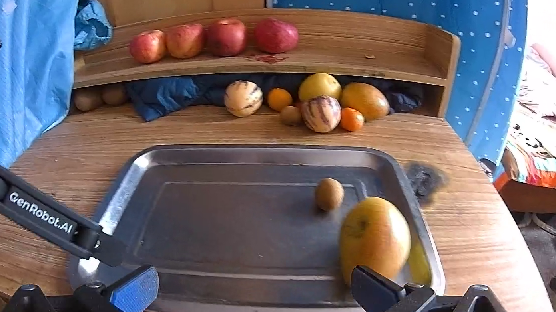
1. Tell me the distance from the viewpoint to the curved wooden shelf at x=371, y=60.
~0.411 meters
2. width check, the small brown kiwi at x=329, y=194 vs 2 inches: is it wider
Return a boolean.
false
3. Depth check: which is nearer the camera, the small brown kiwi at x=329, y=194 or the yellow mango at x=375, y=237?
the yellow mango
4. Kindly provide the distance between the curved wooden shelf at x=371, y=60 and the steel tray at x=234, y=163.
~0.283 meters
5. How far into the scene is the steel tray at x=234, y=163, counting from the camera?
~0.331 meters
